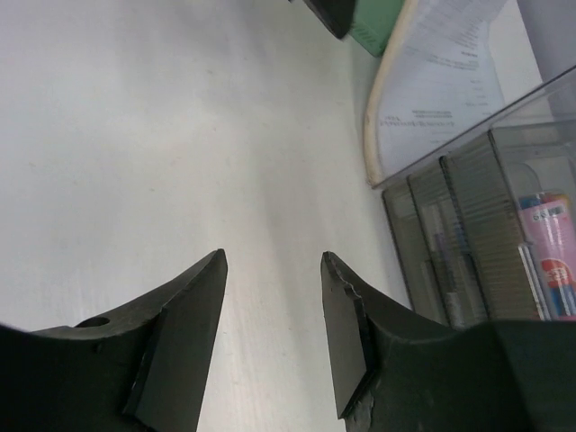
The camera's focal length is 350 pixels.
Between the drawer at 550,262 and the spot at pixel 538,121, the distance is 98 millimetres.
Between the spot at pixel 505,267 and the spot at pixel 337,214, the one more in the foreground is the spot at pixel 505,267.
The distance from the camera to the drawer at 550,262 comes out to 244 millimetres.
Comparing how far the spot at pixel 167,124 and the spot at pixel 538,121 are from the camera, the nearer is the spot at pixel 538,121.
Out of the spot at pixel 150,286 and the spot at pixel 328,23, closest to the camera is the spot at pixel 328,23.
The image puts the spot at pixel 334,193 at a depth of 386 millimetres.
